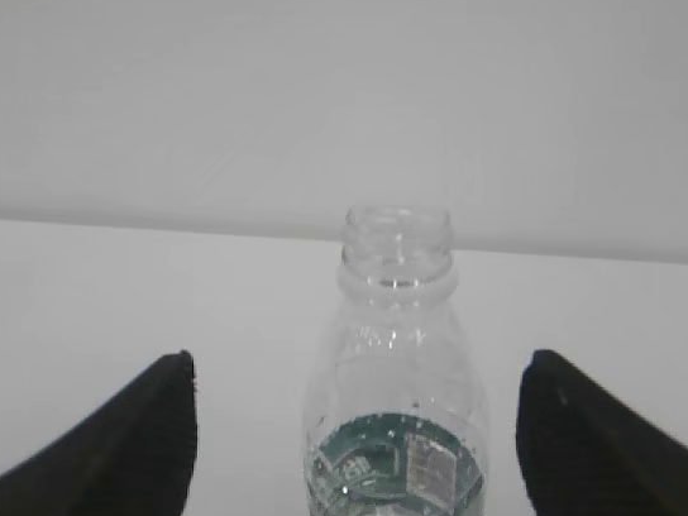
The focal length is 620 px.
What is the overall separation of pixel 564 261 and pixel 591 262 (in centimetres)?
1.9

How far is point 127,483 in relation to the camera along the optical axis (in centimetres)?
8.6

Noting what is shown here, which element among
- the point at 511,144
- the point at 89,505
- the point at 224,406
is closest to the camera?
the point at 89,505

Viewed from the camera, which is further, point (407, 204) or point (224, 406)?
point (407, 204)

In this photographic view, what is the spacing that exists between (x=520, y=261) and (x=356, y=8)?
219 millimetres

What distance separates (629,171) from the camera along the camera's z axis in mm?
457

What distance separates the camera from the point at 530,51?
0.423 metres

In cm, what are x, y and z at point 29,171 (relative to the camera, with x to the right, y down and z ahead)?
(-26.6, -7.4, 53.5)

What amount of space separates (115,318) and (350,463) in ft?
0.951

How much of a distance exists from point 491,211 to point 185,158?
0.251 meters

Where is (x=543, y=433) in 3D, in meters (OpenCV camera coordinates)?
(0.033, 0.029, 0.104)

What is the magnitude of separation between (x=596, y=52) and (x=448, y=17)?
10.3 centimetres

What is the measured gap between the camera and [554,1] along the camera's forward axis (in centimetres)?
40.3

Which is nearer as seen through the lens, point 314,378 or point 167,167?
point 314,378

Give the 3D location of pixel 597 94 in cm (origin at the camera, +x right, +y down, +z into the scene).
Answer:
(17.8, -11.5, 43.2)

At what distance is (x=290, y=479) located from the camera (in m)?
0.303

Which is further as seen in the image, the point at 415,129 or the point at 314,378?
the point at 415,129

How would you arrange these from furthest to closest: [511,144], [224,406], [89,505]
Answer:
[511,144] > [224,406] > [89,505]

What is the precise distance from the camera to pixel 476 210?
493mm

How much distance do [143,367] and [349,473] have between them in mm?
233

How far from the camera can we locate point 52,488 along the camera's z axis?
0.246 ft

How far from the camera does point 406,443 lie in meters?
0.177

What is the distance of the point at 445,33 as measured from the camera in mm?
424
